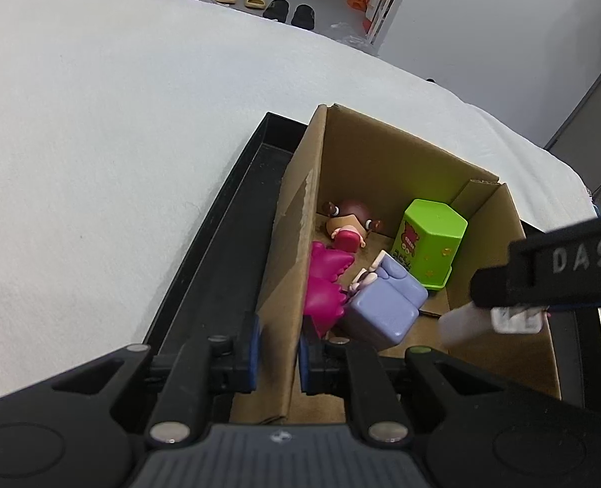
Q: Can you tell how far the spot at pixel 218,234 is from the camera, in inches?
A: 10.2 inches.
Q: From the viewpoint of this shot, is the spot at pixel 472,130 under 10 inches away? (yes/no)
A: No.
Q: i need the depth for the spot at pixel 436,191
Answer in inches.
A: 10.2 inches.
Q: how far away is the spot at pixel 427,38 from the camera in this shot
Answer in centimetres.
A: 126.0 centimetres.
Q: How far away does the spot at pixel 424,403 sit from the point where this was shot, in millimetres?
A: 77 millimetres.
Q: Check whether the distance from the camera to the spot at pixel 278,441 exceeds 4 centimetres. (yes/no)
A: Yes.
